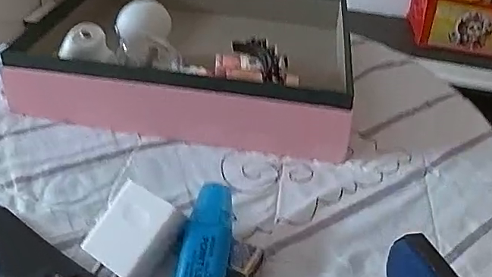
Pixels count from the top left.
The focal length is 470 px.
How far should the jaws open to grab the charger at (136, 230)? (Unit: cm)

4.1

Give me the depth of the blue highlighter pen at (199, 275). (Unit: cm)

22.6

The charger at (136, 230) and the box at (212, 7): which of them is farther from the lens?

box

